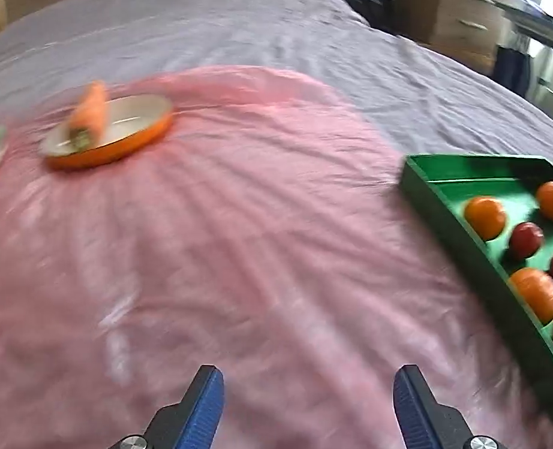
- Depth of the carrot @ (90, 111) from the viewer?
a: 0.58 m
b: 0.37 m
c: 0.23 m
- b: 0.37 m
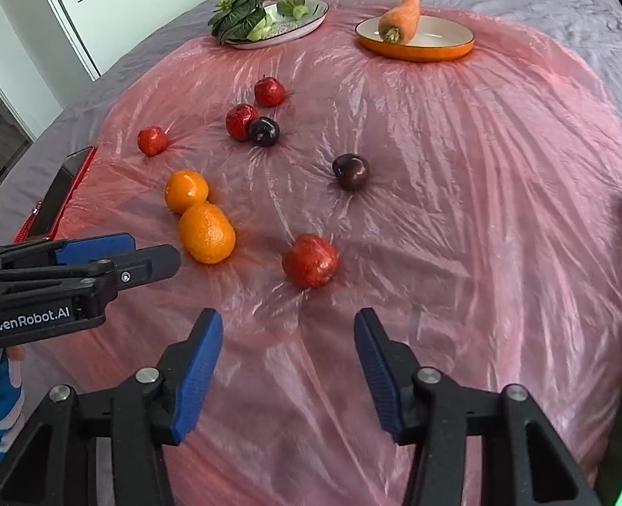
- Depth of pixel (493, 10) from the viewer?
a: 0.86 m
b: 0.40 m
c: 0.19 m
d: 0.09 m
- b: 0.40 m
